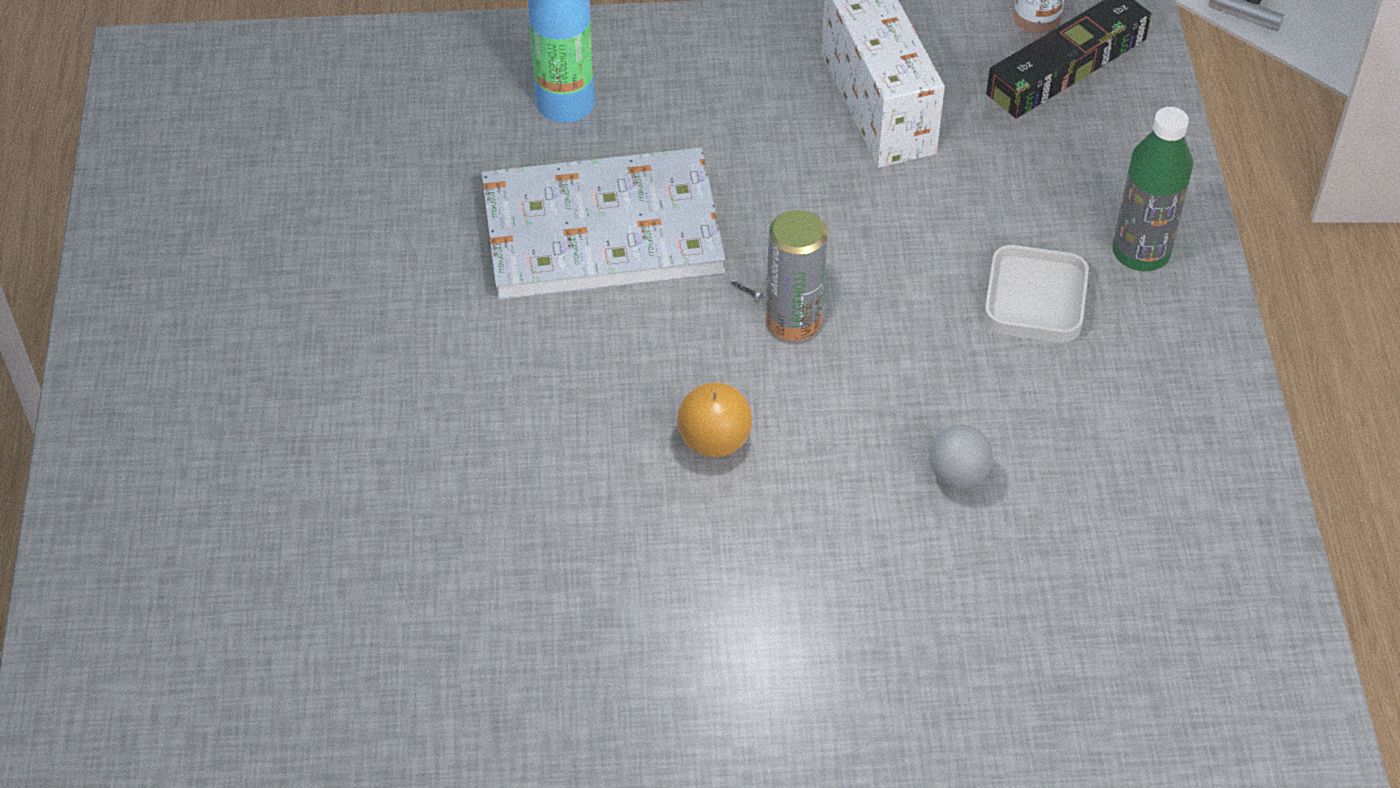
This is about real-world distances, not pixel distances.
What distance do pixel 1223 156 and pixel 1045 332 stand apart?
48.91 inches

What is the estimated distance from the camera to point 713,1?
2.407 metres

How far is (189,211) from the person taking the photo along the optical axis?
7.301 ft

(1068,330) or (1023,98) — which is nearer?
(1068,330)

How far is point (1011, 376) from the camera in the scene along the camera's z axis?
6.881 ft

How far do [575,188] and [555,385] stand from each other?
9.06 inches

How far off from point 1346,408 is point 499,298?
1.325m

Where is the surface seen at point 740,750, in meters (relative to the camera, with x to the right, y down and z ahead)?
(0.033, 0.294, 1.860)

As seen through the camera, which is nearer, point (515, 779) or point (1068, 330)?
point (515, 779)

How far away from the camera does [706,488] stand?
2021 millimetres

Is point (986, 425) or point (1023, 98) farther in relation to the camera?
point (1023, 98)

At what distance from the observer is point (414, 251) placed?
2.193 metres

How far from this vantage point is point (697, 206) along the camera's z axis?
2201 mm

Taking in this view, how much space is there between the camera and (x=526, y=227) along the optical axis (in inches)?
86.03

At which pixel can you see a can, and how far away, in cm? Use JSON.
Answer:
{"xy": [796, 275], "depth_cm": 204.1}

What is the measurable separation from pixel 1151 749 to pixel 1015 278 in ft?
1.677

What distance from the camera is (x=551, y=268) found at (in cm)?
215.3

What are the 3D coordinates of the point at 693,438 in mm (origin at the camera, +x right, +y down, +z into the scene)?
(-6, 40, 2006)
